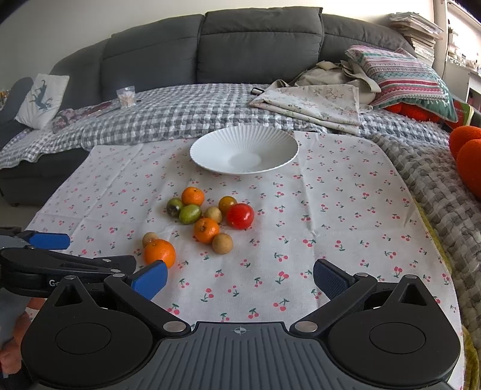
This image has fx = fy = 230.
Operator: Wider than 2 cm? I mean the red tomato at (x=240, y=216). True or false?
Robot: True
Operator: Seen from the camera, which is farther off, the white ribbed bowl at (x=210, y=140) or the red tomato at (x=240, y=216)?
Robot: The white ribbed bowl
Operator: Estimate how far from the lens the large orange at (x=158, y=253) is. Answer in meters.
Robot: 0.253 m
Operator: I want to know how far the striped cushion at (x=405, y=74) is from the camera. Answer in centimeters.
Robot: 48.9 cm
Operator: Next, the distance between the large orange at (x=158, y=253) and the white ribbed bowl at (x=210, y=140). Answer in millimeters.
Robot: 306 mm
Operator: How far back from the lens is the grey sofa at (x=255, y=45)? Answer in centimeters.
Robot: 81.7 cm
